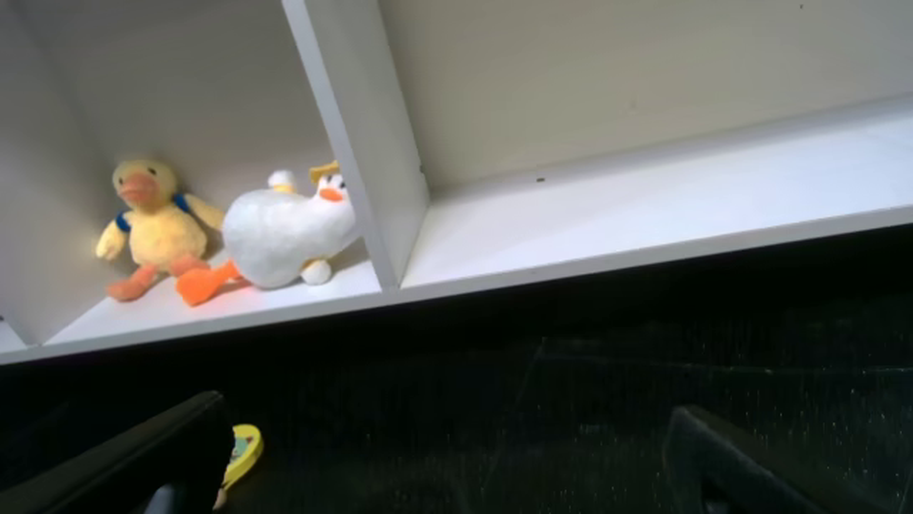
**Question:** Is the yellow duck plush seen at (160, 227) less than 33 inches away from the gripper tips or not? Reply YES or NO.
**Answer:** YES.

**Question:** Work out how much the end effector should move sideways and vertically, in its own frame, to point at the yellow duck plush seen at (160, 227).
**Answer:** Left 11.0 inches; down 4.1 inches.

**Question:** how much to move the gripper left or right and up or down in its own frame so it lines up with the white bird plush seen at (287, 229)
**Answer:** Left 5.0 inches; down 2.6 inches.

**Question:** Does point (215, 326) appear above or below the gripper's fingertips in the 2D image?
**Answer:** Above.

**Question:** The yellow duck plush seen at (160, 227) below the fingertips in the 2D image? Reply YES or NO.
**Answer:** NO.

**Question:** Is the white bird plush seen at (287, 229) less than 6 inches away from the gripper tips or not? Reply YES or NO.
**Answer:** NO.

